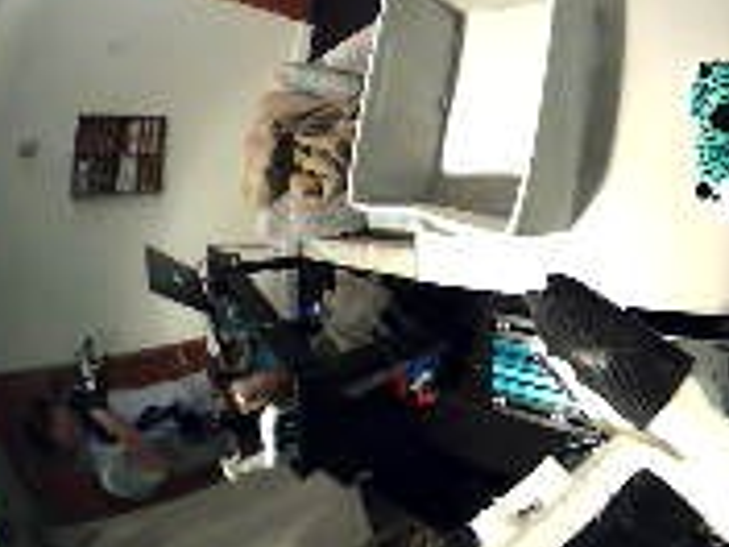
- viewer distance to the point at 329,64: 1050 millimeters
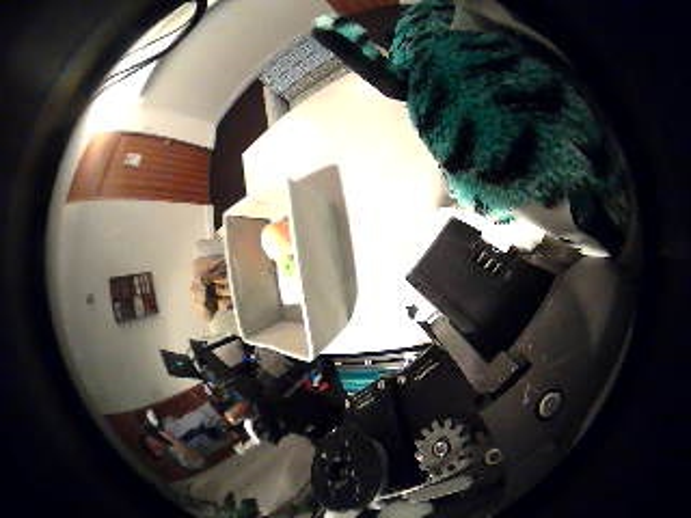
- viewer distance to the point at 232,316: 909 millimeters
